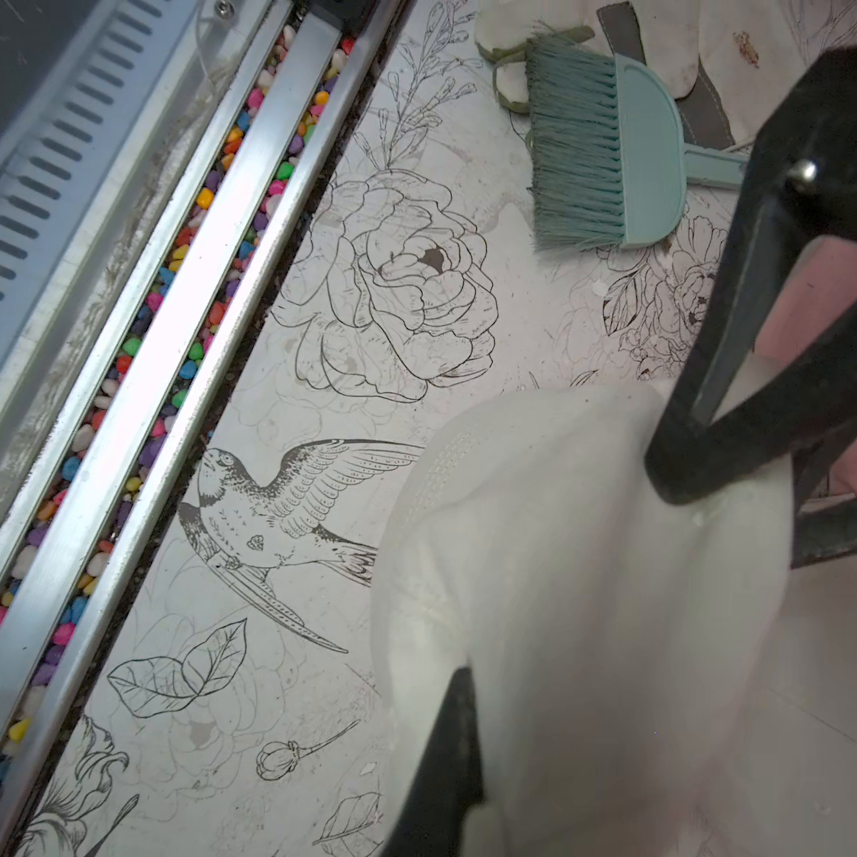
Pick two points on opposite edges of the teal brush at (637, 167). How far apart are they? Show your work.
True size: about 12.0 cm
Endpoints: (633, 60), (641, 246)
Size in pixels = sqrt((641 - 633)^2 + (246 - 60)^2) = 186 px
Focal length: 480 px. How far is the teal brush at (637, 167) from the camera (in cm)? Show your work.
Distance from the camera = focal length * true size / size in pixels = 480 * 12.0 / 186 = 31.0 cm
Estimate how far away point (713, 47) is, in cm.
36.1
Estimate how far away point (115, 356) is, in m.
0.255
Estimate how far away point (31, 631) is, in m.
0.236
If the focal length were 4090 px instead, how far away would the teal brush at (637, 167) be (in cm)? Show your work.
Distance from the camera = focal length * true size / size in pixels = 4090 * 12.0 / 186 = 263.9 cm
